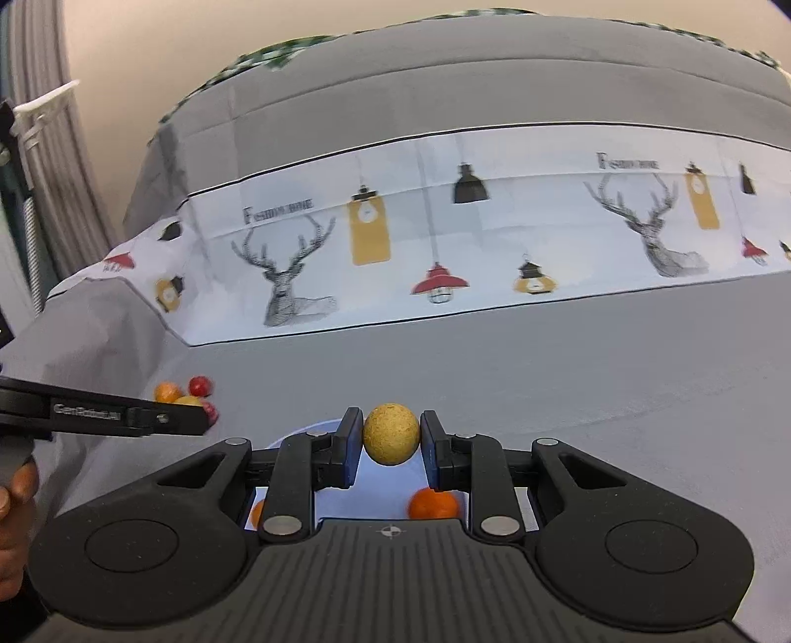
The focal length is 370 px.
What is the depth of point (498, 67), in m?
0.481
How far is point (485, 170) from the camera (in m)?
0.527
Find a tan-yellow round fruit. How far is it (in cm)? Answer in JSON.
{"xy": [391, 433], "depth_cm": 12.7}
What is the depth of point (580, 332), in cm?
39.5
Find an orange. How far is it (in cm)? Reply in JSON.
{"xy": [434, 502], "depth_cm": 23.2}
